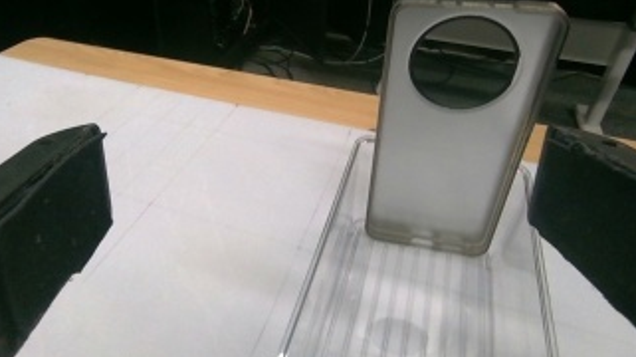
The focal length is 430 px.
**Would you say the phone case at (x=450, y=145) is wider than 35 millimeters?**
Yes.

